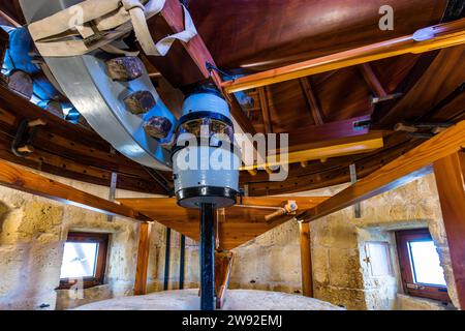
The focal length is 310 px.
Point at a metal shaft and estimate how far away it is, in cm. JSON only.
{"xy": [207, 258], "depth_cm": 203.4}
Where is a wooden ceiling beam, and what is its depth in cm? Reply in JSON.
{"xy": [323, 151], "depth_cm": 316.6}
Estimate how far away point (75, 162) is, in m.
3.666
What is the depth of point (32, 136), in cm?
317.4
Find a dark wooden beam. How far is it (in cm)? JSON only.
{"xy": [328, 132], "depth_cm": 310.3}
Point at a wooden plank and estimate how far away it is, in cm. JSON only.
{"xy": [234, 217], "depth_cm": 285.9}
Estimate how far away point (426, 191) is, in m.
3.107
